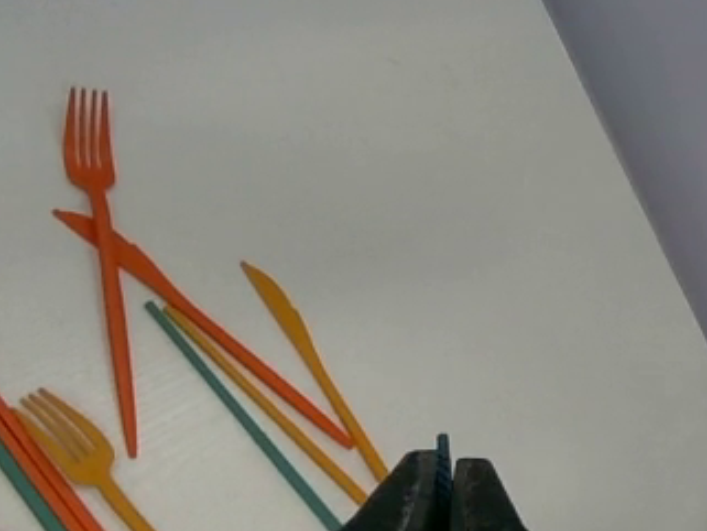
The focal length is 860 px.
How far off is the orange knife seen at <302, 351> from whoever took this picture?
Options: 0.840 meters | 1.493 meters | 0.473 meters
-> 0.473 meters
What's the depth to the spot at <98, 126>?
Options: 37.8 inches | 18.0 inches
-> 18.0 inches
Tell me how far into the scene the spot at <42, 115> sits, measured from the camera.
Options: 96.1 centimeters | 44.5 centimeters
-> 44.5 centimeters
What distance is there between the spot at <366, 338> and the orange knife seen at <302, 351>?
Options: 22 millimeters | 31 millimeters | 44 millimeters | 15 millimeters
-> 44 millimeters
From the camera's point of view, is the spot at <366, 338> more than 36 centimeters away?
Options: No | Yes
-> Yes
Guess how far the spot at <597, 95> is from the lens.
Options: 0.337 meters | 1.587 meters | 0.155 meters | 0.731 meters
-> 0.731 meters
